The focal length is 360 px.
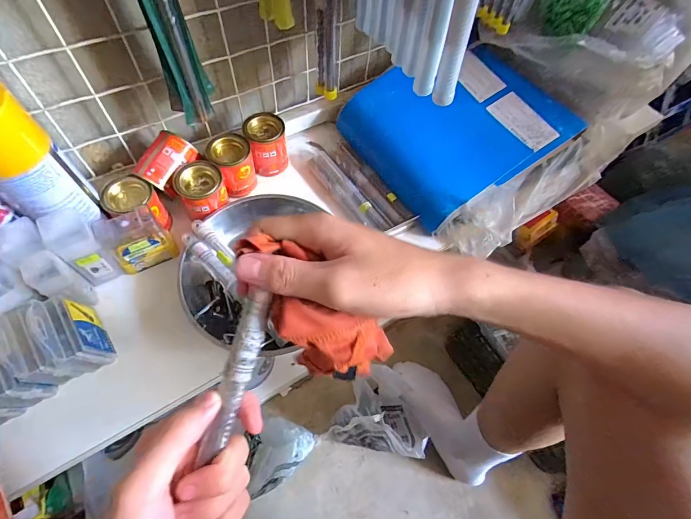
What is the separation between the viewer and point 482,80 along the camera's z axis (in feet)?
1.844

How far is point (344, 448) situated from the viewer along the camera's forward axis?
67.9 cm

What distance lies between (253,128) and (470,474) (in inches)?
25.11

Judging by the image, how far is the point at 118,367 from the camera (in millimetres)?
418

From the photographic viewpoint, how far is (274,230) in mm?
227

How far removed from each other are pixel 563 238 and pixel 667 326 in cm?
56.7

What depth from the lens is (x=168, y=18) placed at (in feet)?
1.049

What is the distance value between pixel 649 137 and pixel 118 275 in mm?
1327

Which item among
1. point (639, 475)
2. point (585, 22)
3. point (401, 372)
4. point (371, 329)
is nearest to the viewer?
point (371, 329)

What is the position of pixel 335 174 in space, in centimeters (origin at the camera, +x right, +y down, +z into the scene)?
(-1.4, -12.1, 51.6)

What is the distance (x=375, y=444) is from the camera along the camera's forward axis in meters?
0.650

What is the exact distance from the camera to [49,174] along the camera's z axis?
1.097ft

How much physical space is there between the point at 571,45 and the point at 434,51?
0.289 m

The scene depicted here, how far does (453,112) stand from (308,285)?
40.5 cm

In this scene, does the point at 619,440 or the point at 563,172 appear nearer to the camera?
the point at 619,440

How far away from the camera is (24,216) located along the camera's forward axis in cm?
36.3

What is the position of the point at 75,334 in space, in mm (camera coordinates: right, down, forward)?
(-260, 72, 347)

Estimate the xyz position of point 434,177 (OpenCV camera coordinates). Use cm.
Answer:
(11.9, -10.9, 48.5)

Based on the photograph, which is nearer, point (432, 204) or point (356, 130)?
point (432, 204)

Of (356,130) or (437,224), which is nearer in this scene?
(437,224)

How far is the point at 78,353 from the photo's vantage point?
349 mm

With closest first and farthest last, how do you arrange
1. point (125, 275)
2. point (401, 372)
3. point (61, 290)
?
point (61, 290)
point (125, 275)
point (401, 372)

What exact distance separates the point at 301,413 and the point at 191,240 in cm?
44.8
